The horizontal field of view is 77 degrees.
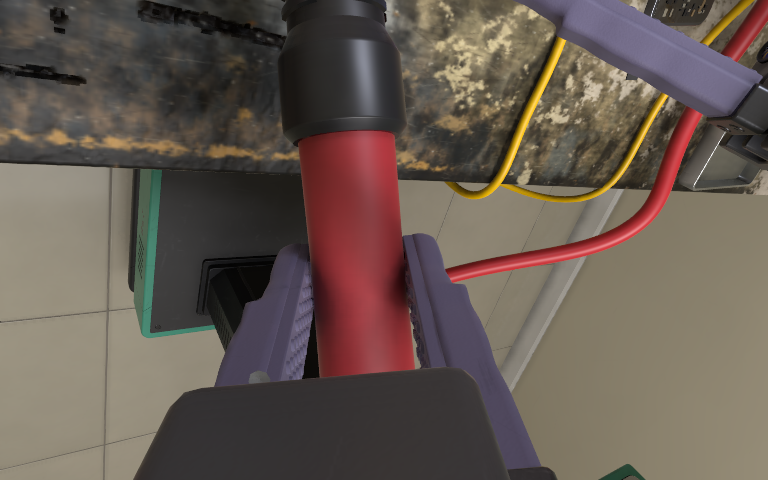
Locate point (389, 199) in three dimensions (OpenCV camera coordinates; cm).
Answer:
(0.2, -1.2, 14.7)

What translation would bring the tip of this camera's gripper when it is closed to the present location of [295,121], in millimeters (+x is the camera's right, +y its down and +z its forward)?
(-17, -42, -27)

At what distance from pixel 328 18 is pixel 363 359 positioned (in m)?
0.099

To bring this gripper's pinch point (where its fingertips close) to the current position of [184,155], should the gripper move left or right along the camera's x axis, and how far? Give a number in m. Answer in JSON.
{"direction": "left", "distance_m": 0.079}

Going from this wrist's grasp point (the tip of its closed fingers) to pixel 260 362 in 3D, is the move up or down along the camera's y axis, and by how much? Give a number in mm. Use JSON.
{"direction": "down", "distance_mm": 19}

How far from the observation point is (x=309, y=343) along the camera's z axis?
29.81 inches

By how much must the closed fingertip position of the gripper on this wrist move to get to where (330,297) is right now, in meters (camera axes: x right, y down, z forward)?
(-0.007, 0.010, -0.024)

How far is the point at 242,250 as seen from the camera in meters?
0.886

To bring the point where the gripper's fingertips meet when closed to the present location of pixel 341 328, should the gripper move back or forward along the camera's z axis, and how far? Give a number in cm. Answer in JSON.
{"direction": "back", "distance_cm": 2.5}

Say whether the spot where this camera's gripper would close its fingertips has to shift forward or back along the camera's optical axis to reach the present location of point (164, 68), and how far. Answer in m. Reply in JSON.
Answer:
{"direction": "forward", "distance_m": 0.023}

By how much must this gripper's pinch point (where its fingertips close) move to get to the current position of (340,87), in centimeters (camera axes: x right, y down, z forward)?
(-0.3, -5.0, -3.3)

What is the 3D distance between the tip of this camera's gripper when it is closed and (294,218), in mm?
757

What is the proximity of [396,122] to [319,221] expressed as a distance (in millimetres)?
37

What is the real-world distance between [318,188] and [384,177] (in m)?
0.020

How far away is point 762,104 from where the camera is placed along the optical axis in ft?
0.490

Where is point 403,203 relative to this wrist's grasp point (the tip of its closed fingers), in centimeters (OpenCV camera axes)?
(6.4, -11.0, 120.6)

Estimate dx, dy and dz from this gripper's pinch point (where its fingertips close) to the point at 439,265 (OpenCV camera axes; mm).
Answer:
(25, 0, -25)

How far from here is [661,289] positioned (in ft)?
5.487

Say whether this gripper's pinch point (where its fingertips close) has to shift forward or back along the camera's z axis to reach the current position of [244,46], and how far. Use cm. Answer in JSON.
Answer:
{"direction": "forward", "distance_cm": 3.4}

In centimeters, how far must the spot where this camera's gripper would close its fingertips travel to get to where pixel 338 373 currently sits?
4.0
